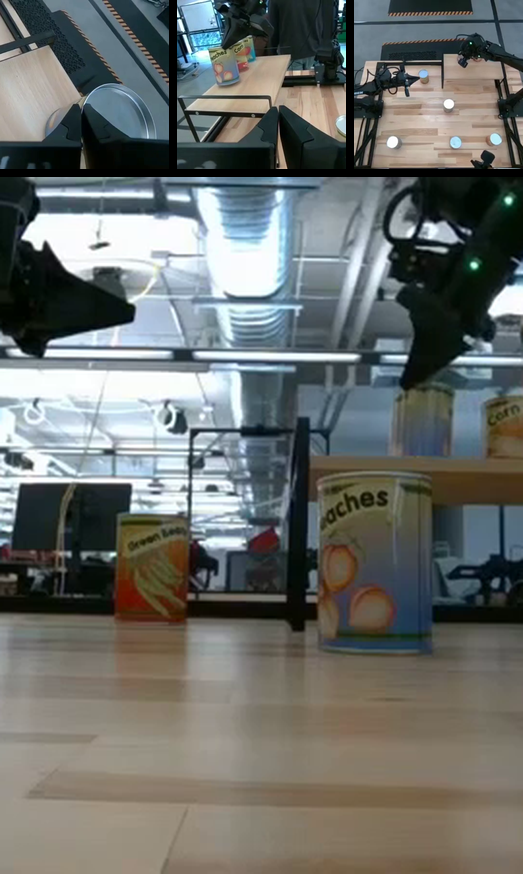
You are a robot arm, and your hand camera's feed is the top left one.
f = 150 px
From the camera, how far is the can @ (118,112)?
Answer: 0.14 m.
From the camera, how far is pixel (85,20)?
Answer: 1.72 m.
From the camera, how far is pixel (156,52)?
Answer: 1.94 m.
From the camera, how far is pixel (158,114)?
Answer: 1.58 m.
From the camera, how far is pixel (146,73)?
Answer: 1.74 m.
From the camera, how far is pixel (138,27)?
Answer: 2.01 m.
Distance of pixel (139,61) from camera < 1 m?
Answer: Nope.
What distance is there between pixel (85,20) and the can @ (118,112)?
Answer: 1.75 m.
